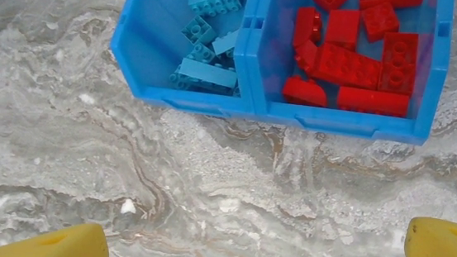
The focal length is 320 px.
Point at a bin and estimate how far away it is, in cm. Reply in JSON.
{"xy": [255, 39], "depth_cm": 27.4}
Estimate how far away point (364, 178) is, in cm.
32.0
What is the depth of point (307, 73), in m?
0.352
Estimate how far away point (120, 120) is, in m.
0.438
